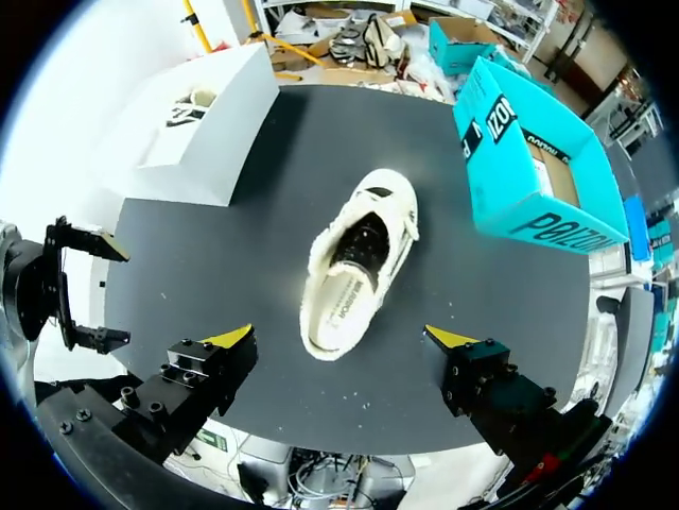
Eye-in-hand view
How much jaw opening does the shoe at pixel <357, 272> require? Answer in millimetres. Something like 82 mm.
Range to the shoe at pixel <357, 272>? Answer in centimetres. Its depth is about 22.0 cm.
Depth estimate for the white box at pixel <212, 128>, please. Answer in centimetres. The white box at pixel <212, 128> sits about 24.0 cm away.
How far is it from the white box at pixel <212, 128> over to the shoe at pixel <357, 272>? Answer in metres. About 0.275 m, straight-line.
